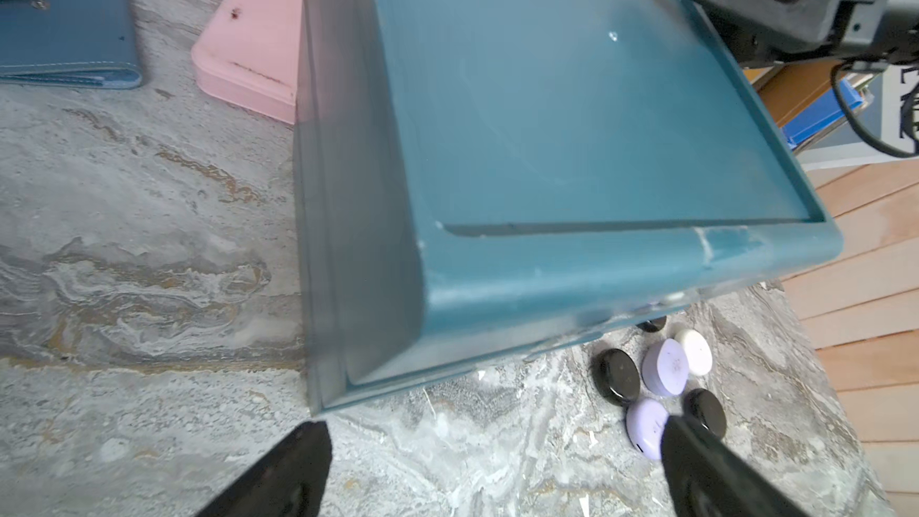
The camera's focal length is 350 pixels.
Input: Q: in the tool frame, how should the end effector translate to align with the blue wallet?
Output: 27.5 cm to the left and 9.2 cm up
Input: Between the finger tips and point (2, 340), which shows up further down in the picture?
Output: the finger tips
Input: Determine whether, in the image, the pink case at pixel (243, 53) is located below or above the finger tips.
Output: above
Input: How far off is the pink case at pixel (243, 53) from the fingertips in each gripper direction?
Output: 19.5 cm to the left, 7.9 cm up and 24.0 cm forward
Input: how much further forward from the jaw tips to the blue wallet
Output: ~20.7 cm
